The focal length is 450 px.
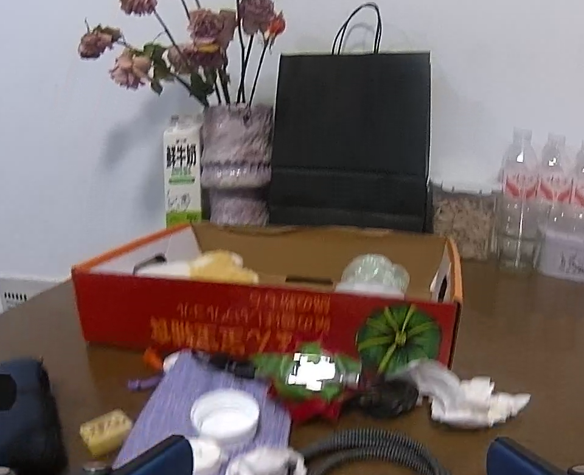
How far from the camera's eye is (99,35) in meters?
0.719

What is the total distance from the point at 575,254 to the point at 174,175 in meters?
0.698

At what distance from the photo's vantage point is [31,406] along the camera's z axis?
241 millimetres

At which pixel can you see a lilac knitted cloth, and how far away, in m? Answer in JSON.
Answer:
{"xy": [162, 410], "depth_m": 0.264}

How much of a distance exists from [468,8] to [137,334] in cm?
73.8

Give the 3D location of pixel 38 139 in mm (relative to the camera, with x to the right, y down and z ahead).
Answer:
(-681, -294, 1068)

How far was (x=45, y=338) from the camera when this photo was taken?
40.2 cm

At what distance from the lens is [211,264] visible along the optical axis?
427 mm

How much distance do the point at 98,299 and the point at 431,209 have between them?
1.673ft

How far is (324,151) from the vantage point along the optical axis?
2.370 feet

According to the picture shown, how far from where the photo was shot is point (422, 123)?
2.139ft

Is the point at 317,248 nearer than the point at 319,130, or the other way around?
the point at 317,248

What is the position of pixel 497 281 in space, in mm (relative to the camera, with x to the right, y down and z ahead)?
(276, 51, 566)

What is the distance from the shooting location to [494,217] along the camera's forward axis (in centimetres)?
65.1

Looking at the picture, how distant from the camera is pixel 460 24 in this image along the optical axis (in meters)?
0.705

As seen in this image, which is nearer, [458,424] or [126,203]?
[458,424]

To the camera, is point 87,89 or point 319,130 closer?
point 319,130

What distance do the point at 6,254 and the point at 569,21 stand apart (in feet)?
4.987

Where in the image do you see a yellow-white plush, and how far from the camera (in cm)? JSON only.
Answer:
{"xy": [222, 265], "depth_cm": 42.6}
